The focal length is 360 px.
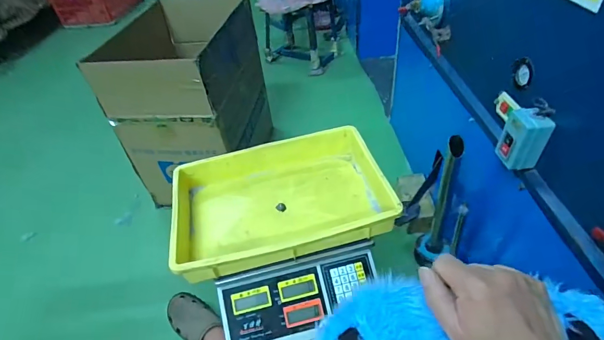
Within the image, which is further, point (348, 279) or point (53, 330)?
point (53, 330)

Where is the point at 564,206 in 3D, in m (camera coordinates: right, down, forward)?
(0.447, 0.062, 0.614)

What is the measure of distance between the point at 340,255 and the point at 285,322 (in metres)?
0.14

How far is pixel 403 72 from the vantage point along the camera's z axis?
56.29 inches

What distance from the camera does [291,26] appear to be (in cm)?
230.4

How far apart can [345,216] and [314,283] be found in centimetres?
12.3

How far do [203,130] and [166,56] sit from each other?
506 millimetres

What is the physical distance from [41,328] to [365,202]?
1482 millimetres

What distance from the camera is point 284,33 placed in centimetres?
224.3

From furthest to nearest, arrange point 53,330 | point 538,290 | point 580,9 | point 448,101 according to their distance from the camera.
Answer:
1. point 53,330
2. point 448,101
3. point 580,9
4. point 538,290

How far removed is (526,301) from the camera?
0.995 feet

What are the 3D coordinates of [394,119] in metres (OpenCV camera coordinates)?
(0.400, -0.217, 1.559)

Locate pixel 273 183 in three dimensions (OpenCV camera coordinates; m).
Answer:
(-0.055, 0.026, 0.696)

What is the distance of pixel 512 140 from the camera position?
65.6 cm

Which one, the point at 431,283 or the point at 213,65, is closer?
the point at 431,283

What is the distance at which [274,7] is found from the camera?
1.91 meters

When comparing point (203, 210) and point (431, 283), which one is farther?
point (203, 210)

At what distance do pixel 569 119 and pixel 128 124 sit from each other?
43.94 inches

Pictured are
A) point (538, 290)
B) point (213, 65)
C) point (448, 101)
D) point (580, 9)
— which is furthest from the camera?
point (448, 101)

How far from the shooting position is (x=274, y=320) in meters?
0.57

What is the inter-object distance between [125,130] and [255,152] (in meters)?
0.64

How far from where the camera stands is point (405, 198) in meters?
1.24

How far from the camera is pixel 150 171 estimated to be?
127.3cm
